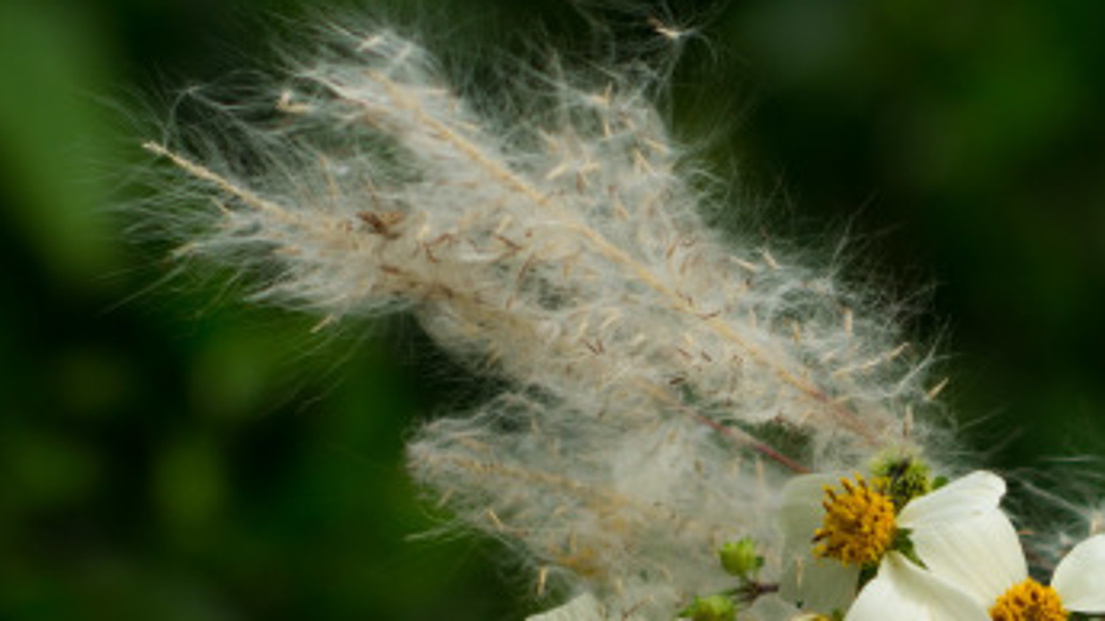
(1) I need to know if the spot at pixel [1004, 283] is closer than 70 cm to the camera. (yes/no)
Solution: no
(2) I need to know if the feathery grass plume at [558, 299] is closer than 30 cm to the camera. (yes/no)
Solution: no
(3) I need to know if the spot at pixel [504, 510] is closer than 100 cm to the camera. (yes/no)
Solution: yes
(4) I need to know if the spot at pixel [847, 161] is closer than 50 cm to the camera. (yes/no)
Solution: no
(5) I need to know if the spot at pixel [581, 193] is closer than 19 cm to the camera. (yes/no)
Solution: no
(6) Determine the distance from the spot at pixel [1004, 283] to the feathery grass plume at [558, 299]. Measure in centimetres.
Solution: 86 cm
